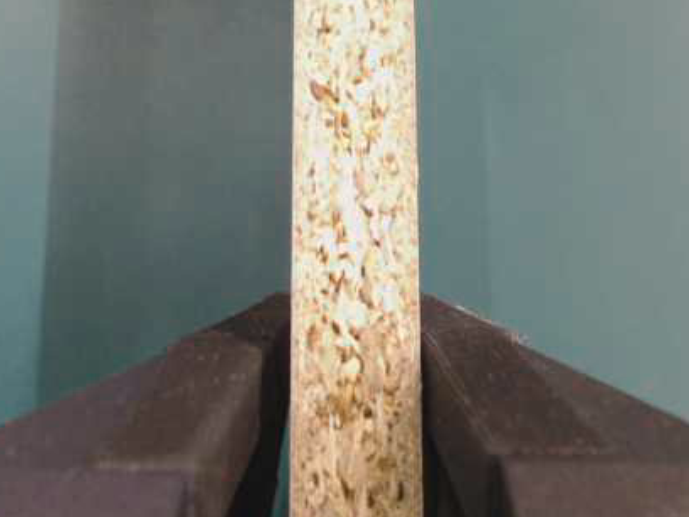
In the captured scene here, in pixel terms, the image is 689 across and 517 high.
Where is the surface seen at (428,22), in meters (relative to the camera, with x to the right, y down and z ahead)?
(0.015, -0.041, 0.190)

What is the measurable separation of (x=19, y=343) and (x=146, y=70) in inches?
2.02

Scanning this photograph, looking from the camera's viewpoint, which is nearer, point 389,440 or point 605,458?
point 605,458

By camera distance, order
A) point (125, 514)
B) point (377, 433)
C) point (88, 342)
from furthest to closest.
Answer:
point (88, 342), point (377, 433), point (125, 514)

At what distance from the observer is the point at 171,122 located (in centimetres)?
18.3

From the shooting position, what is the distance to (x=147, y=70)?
18.5cm

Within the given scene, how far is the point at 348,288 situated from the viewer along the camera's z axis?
13.4cm

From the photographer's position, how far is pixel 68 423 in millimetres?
98

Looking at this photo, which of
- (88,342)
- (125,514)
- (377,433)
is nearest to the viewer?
(125,514)

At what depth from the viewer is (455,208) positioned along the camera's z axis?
0.18m

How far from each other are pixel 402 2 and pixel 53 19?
0.08 meters

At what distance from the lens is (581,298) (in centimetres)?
18.0

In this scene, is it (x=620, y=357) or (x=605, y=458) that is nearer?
(x=605, y=458)

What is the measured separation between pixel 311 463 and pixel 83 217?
0.07m

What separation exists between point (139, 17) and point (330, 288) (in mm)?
78

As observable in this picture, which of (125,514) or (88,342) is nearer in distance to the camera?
(125,514)

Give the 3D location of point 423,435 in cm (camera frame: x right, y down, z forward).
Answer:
(1.1, 2.4, 14.5)

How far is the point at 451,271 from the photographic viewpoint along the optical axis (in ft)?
0.59

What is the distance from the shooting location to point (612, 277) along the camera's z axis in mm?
181

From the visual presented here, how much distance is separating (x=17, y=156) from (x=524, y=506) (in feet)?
0.41

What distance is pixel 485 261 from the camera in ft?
0.59

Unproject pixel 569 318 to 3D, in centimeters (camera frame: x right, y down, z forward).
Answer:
(3.7, 1.0, 17.9)

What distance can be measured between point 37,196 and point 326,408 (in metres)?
0.08
